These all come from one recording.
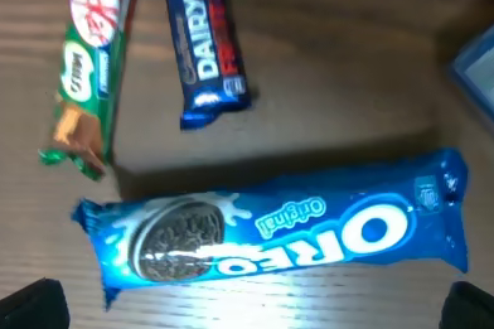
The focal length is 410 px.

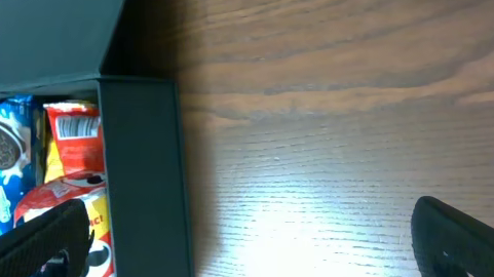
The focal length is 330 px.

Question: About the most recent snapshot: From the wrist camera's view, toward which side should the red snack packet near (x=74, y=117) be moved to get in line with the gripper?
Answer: right

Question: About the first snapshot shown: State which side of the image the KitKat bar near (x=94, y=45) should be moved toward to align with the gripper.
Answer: right

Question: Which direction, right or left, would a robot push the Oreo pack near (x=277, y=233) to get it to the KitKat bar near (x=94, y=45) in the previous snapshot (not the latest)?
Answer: left

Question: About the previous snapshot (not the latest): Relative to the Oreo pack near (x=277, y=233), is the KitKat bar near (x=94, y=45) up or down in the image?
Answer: up

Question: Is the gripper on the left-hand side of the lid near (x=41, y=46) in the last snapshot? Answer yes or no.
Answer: no

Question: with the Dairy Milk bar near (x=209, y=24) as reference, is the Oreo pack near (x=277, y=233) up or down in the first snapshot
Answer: down

